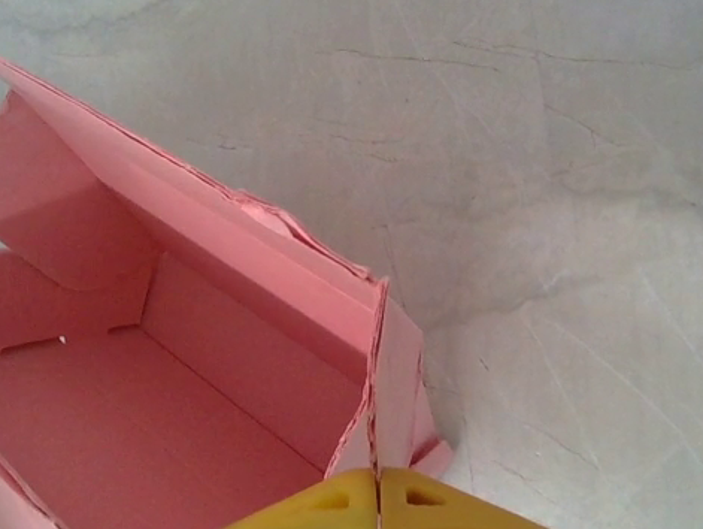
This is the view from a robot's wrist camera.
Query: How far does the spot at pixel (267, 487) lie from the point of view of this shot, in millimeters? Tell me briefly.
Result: Approximately 198 mm.
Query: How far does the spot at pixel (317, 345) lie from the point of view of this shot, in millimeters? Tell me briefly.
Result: Approximately 204 mm.
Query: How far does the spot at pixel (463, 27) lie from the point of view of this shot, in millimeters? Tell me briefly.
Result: Approximately 203 mm.
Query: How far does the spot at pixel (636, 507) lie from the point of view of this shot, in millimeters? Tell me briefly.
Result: Approximately 173 mm.
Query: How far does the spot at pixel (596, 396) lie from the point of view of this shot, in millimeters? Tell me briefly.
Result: Approximately 179 mm.
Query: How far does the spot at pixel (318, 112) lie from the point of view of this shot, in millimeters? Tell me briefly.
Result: Approximately 228 mm.
